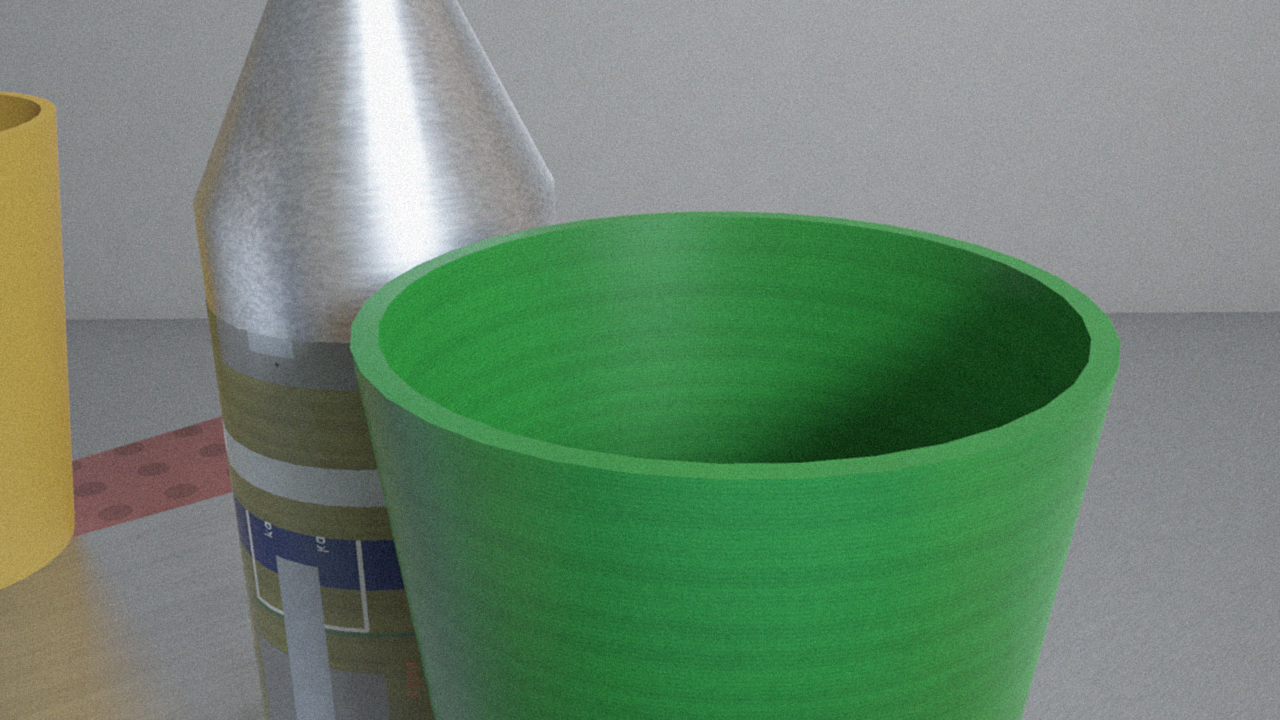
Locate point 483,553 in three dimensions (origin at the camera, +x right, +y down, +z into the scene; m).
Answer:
(-0.015, 0.019, 0.125)

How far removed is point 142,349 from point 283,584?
2344 millimetres

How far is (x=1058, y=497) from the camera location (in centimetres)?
12.8

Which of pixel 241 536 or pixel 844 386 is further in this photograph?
pixel 241 536

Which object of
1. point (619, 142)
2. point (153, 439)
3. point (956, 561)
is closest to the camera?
point (956, 561)

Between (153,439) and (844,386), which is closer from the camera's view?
(844,386)

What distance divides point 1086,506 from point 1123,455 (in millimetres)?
191

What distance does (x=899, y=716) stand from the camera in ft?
0.418

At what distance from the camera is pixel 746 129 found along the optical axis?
239.9 cm

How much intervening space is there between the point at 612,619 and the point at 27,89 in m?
2.571

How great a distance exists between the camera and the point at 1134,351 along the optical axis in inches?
92.10

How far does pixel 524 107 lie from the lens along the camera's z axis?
7.826ft

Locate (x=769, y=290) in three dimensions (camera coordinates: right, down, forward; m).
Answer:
(0.019, -0.010, 0.190)

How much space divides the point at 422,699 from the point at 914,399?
9.4 centimetres

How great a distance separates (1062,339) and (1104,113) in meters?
2.416

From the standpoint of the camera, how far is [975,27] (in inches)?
91.70

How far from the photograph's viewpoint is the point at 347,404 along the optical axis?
0.629ft

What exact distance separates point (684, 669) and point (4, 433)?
0.226m

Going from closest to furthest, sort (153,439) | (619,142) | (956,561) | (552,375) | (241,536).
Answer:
1. (956,561)
2. (552,375)
3. (241,536)
4. (153,439)
5. (619,142)

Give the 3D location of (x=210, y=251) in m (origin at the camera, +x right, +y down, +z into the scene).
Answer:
(-0.064, -0.016, 0.194)

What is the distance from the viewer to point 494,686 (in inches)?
5.28

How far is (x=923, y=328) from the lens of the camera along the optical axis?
179 millimetres

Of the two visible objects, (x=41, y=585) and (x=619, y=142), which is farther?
(x=619, y=142)
